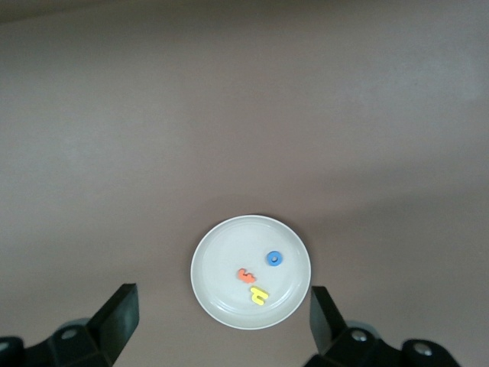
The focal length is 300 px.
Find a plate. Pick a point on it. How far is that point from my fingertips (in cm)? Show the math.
Where the fingertips would meet: at (226, 292), depth ≈ 16.4 cm
Plate: at (250, 271), depth ≈ 50.7 cm
Ahead = object depth - fingertip depth = 50.7 - 16.4 = 34.3 cm
Right of the fingertips ≈ 1.7 cm
Down from the fingertips ≈ 8.8 cm
Total distance = √(ahead² + right² + down²) = √(34.3² + 1.7² + 8.8²) = 35.5 cm
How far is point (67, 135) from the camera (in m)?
0.479
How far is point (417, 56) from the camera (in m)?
0.472
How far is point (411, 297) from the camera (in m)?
0.520
